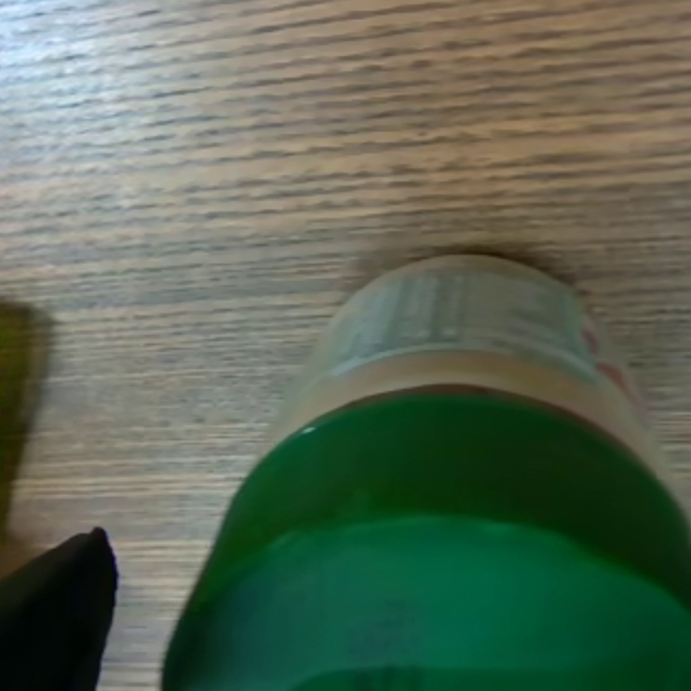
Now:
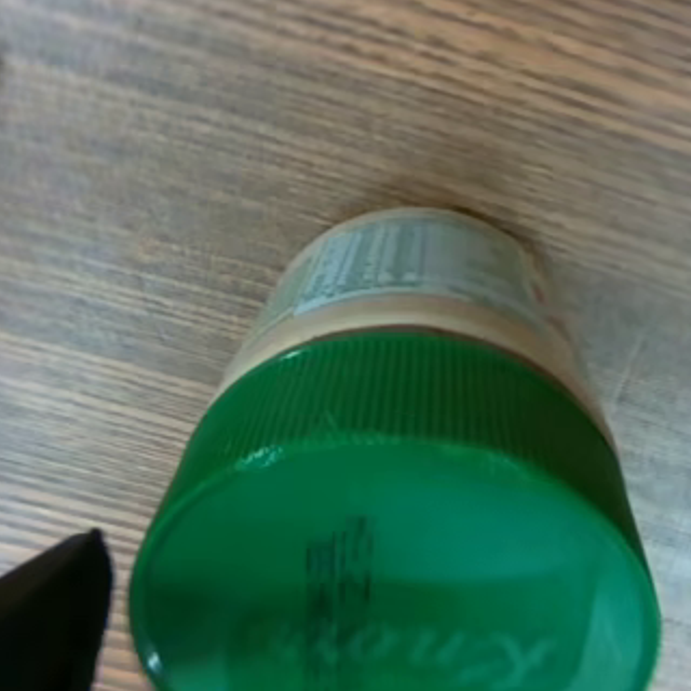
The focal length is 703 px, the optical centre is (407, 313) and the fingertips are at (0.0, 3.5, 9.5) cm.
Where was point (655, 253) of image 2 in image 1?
out of view
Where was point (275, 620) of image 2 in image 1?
out of view
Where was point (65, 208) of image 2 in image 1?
[142, 421]
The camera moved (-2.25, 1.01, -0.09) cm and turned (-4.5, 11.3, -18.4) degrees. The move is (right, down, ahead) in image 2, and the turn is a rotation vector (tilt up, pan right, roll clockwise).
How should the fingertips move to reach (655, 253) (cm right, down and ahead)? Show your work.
Match in image 1: out of view, so can't triangulate
Depth by eye ≈ 15.0 cm
Right of the camera = (x − centre x) × depth ÷ focal length = (655 − 407) × 15.0 ÷ 703 = 5.3 cm
Down from the camera = (y − centre y) × depth ÷ focal length = (253 − 313) × 15.0 ÷ 703 = -1.3 cm
From the fingertips = (right, down, depth) − fingertips = (5.3, -1.3, 15.0) − (0.0, 3.5, 9.5) = (5.3, -4.8, 5.5) cm
Between the fingers? no
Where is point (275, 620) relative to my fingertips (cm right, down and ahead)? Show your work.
Match in image 1: out of view, so can't triangulate
Depth by eye ≈ 8.4 cm
Right of the camera = (x − centre x) × depth ÷ focal length = (275 − 407) × 8.4 ÷ 703 = -1.6 cm
Down from the camera = (y − centre y) × depth ÷ focal length = (620 − 313) × 8.4 ÷ 703 = 3.7 cm
From the fingertips = (right, down, depth) − fingertips = (-1.6, 3.7, 8.4) − (0.0, 3.5, 9.5) = (-1.6, 0.2, -1.1) cm
Between the fingers? yes
